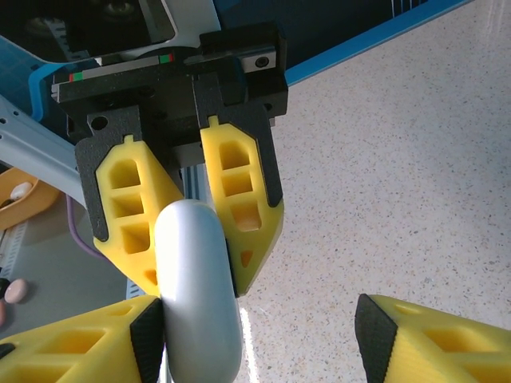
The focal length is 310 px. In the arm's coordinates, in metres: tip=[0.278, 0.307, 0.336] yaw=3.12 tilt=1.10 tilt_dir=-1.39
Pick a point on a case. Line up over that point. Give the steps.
Case: pixel (196, 295)
Going straight down, the gripper lands at: (367, 380)
Offset right in the picture ≈ -0.015 m
Offset up in the picture ≈ 0.003 m
Picture right, in the arm's axes = (cos(yaw), sin(yaw)) = (cos(3.12), sin(3.12)) = (-1.000, 0.022)
Picture up, in the arm's axes = (-sin(yaw), cos(yaw)) = (-0.022, -1.000)
Move = offset right × picture right + offset up × picture up = -0.015 × (-1.000, 0.022) + 0.003 × (-0.022, -1.000) = (0.015, -0.003) m
Goal = tip + move = (0.278, 0.307) + (0.015, -0.003) = (0.293, 0.304) m
Length of the move = √(0.015² + (-0.003)²) = 0.015 m
Already lined up (within 0.02 m)? 0.015 < 0.02, so yes
